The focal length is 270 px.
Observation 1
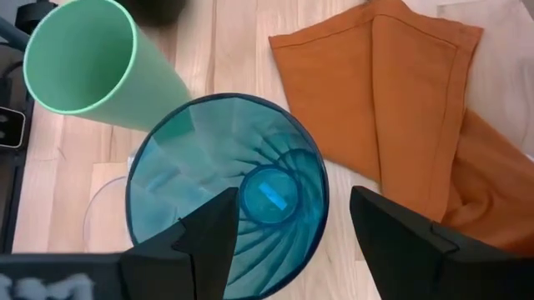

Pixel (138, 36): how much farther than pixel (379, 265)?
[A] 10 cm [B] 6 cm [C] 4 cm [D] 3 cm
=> A
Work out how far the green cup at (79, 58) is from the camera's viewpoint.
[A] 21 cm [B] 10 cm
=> A
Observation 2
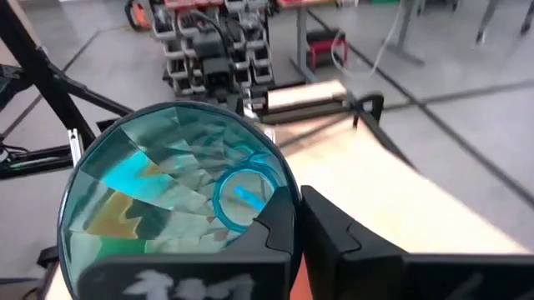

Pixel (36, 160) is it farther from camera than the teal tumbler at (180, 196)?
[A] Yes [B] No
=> A
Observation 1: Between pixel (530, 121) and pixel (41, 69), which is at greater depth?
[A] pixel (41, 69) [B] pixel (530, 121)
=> B
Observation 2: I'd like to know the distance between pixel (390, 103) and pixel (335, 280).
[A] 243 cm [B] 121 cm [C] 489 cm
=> A
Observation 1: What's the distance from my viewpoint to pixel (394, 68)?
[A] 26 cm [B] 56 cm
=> A
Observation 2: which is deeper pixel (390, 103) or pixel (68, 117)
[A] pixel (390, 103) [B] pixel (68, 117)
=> A
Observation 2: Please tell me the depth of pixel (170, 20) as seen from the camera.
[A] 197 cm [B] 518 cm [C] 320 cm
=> A
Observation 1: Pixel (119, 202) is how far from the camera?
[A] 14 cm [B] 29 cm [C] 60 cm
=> B
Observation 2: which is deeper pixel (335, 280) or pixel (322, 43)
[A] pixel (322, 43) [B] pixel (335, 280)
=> A
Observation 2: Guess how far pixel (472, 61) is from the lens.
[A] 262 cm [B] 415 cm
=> A
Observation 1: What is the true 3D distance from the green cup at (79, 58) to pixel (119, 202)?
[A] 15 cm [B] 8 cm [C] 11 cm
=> A
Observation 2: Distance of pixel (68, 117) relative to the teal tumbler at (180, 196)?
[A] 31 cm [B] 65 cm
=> B
